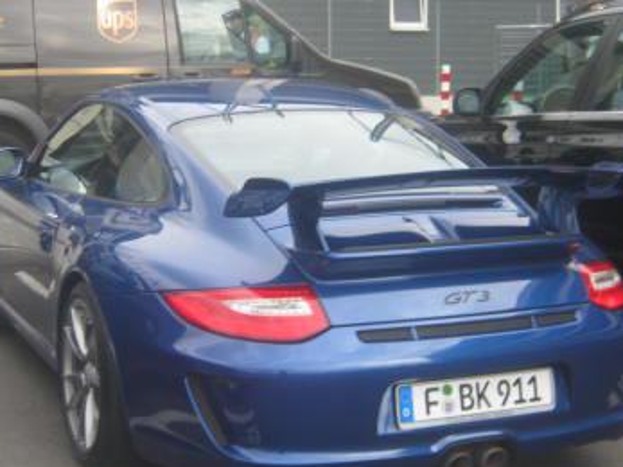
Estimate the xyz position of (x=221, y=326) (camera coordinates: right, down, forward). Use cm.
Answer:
(-27, 28, 366)

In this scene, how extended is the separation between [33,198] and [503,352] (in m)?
2.47

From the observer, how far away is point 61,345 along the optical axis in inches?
182

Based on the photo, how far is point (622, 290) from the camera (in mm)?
4203

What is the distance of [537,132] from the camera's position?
20.9 feet

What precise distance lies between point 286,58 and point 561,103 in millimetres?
5507

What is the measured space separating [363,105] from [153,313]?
1697mm

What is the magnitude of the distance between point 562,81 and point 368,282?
9.85 feet

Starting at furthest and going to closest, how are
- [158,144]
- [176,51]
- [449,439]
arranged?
1. [176,51]
2. [158,144]
3. [449,439]

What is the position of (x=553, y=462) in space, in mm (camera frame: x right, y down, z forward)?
(872, 826, 4509)

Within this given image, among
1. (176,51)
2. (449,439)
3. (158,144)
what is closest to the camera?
(449,439)

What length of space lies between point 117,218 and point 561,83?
9.56 feet

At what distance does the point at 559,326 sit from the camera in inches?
155

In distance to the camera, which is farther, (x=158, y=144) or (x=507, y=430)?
(x=158, y=144)

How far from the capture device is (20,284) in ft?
17.6

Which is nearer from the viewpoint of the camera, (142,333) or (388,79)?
(142,333)

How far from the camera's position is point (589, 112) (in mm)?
6061

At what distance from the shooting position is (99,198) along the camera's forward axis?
4732 millimetres

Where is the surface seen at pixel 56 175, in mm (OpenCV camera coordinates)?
(-1119, -256, 5279)

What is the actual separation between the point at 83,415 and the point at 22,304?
1.17 m

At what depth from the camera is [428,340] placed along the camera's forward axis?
3.71 meters

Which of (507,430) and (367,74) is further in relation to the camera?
(367,74)

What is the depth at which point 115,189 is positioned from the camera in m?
4.70
